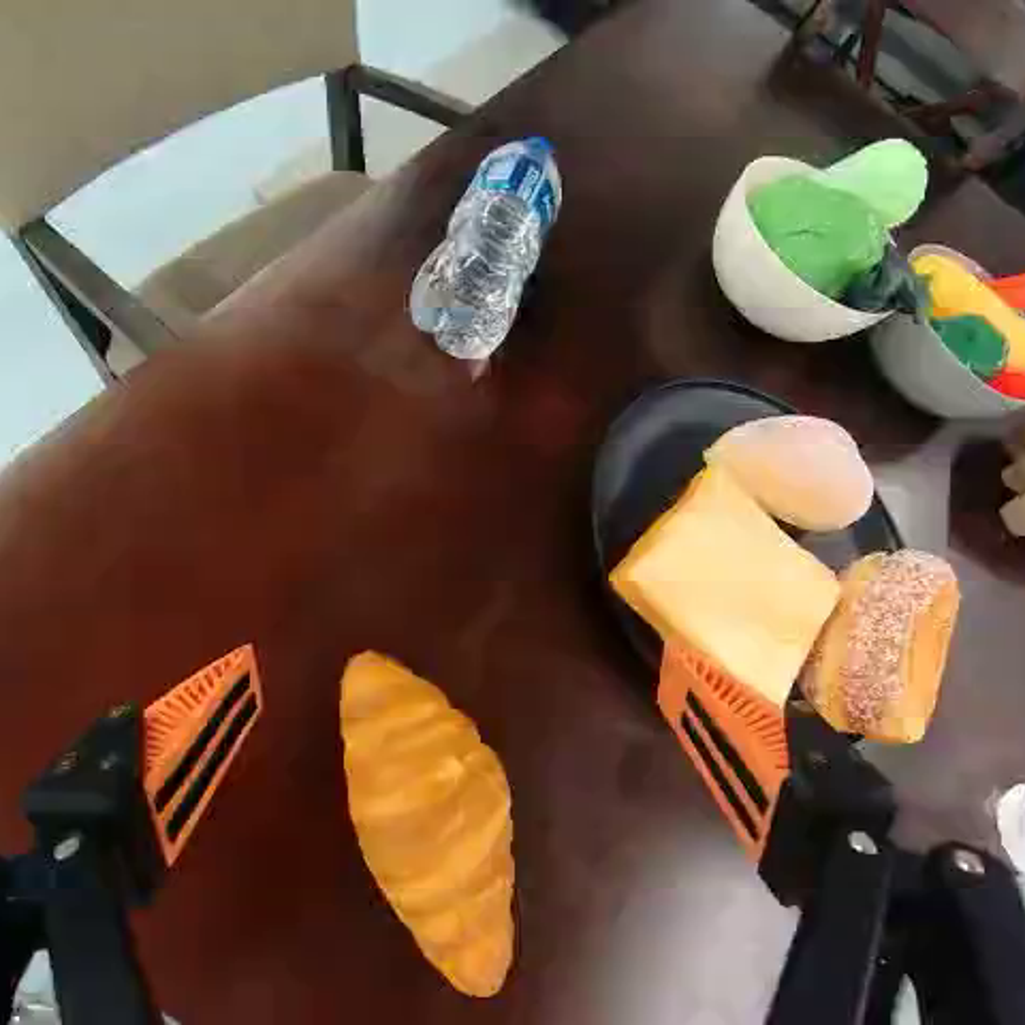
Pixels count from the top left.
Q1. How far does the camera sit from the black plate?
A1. Roughly 13 in.

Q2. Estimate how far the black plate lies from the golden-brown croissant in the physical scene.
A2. Roughly 10 in.

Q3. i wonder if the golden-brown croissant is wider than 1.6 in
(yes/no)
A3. Yes.

